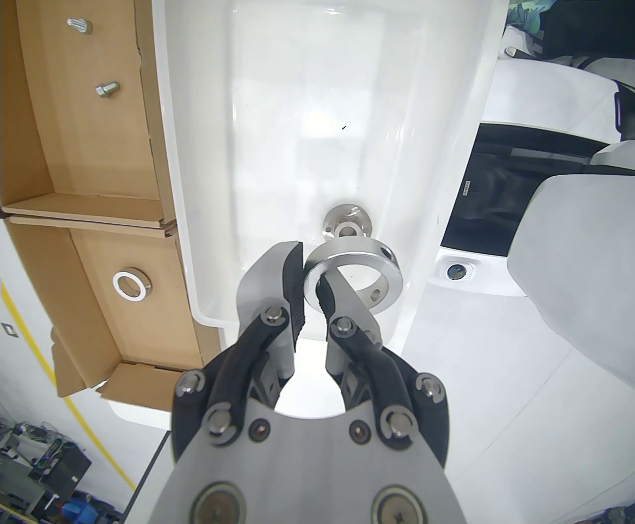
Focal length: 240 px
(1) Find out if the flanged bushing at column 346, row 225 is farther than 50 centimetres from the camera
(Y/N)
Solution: N
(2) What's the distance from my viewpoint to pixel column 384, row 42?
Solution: 19.8 centimetres
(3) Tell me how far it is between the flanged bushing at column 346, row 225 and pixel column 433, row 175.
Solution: 10.6 centimetres
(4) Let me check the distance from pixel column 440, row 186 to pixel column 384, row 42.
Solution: 14.7 centimetres
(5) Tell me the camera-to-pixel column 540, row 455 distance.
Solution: 163.0 centimetres
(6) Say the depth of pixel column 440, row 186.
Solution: 16.7 centimetres
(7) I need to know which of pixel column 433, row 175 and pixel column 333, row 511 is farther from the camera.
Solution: pixel column 433, row 175
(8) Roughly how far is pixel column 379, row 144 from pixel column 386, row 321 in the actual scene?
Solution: 17.7 centimetres
